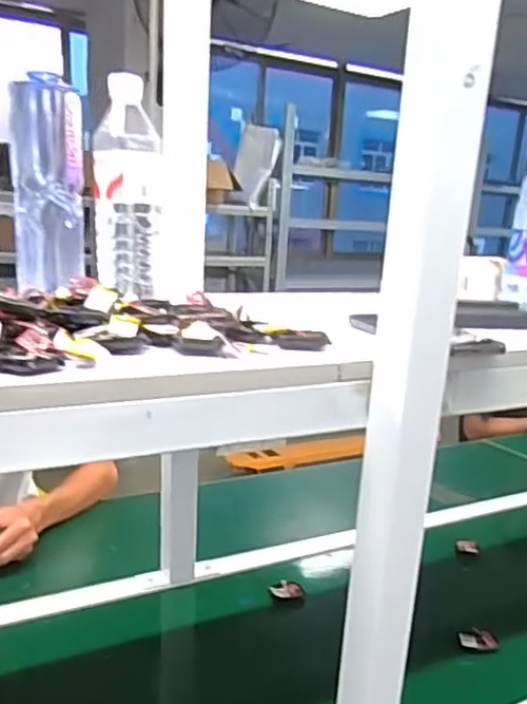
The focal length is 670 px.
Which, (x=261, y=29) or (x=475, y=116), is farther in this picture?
(x=261, y=29)

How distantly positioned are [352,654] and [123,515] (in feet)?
2.333

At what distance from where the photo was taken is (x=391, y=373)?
499mm

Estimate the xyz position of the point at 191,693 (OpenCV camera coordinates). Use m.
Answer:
(-0.107, 0.505, 0.931)

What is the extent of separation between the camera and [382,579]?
0.516 m

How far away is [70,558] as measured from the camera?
1.100 metres

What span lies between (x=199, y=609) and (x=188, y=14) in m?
0.762

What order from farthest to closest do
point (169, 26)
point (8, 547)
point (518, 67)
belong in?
1. point (518, 67)
2. point (8, 547)
3. point (169, 26)

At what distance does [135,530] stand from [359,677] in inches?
28.55

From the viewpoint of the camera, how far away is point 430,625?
1061 millimetres

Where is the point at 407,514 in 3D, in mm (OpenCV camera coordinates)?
(113, 129, 514)

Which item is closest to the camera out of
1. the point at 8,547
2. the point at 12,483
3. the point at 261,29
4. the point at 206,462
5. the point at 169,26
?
the point at 169,26

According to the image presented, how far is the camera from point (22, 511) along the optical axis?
38.45 inches

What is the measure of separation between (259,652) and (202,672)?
3.61 inches

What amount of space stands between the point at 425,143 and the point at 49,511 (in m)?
0.808

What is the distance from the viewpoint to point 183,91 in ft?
2.681

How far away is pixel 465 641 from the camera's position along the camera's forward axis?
0.791 meters

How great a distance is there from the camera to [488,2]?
45.1cm

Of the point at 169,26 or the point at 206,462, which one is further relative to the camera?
the point at 206,462

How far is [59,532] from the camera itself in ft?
3.545

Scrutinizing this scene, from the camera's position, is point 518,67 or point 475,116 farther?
point 518,67

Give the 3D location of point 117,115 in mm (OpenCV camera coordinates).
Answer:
(-146, -231, 697)

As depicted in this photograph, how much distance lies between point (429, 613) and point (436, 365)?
28.38 inches
